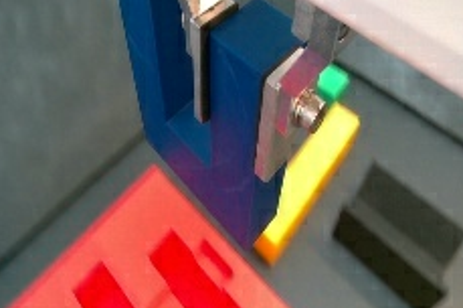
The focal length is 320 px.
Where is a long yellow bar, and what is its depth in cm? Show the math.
Pixel: (310, 171)
Edges: (257, 250), (348, 112)
Size in the image = √((348 - 257)² + (250 - 112)²) = 165 px
Real size ≈ 20.2 cm
Depth = focal length · real size / size in the image = 320 · 20.2 / 165 = 39.2 cm
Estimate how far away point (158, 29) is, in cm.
17.3
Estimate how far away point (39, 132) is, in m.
0.390
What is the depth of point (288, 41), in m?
0.135
